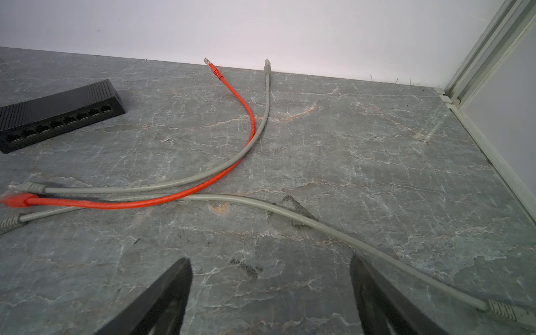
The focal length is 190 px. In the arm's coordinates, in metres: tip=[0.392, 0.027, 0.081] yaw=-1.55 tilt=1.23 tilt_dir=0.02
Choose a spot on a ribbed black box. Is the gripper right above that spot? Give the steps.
Ribbed black box: pixel (75, 103)
Where the gripper would land: (270, 297)
Error right in the image ≈ -0.273 m
Error up in the image ≈ 0.213 m
Image right, in the arm's axes = (cos(yaw), sin(yaw)) = (cos(-1.55), sin(-1.55)) = (0.021, -1.000)
Image up, in the arm's axes = (-sin(yaw), cos(yaw)) = (1.000, 0.021)
Move = error right × image right + error up × image up = -0.273 × (0.021, -1.000) + 0.213 × (1.000, 0.021) = (0.207, 0.277) m
Target = tip + move = (0.392, 0.027) + (0.207, 0.277) = (0.599, 0.304) m
Length of the move = √(0.207² + 0.277²) = 0.346 m
Lined up (within 0.02 m)? 0.346 ≥ 0.02, so no
